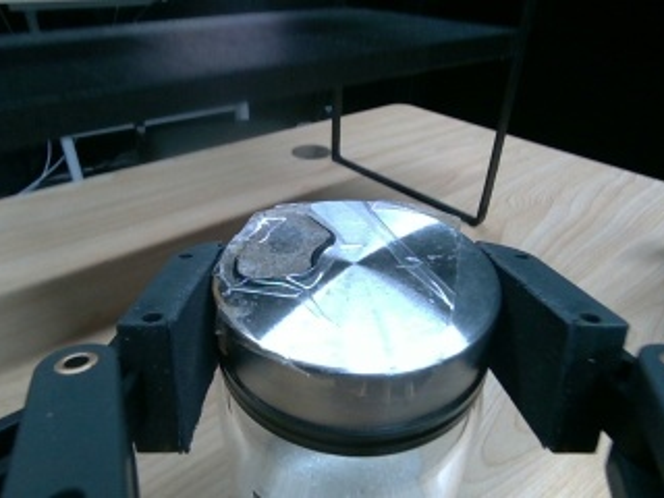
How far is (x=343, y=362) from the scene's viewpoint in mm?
69

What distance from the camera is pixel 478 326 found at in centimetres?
7.7

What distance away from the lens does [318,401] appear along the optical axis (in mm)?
71

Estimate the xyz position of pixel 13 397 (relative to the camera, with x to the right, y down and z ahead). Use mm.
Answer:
(-124, 58, 166)

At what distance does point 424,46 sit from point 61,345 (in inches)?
8.31

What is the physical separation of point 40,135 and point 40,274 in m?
0.14

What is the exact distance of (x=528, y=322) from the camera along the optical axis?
0.08 metres

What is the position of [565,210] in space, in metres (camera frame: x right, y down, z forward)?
(0.164, -0.027, 0.328)

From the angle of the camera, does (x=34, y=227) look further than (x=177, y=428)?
Yes

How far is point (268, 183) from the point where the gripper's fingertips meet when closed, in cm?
23.5

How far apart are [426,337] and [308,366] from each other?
2.0 centimetres

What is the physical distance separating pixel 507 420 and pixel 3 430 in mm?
162

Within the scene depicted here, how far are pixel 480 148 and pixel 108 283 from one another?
0.36 m

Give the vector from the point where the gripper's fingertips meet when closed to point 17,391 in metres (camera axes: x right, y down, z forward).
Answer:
(-0.126, 0.048, 0.055)

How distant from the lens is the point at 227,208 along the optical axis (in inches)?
11.79

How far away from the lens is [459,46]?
8.92 inches

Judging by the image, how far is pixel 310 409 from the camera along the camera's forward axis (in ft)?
0.24

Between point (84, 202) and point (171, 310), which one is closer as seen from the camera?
point (171, 310)

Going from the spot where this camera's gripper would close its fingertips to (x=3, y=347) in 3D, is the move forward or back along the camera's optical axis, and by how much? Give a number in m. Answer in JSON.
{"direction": "forward", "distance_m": 0.073}

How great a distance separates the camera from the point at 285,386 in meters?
0.07

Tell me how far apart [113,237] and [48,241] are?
0.04 meters

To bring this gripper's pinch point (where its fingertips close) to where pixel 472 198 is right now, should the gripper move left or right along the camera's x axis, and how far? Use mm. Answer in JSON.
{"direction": "right", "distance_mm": 105}

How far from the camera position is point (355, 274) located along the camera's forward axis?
86mm

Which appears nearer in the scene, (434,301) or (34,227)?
(434,301)

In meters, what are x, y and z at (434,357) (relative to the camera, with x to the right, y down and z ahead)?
(0.016, 0.017, 0.071)
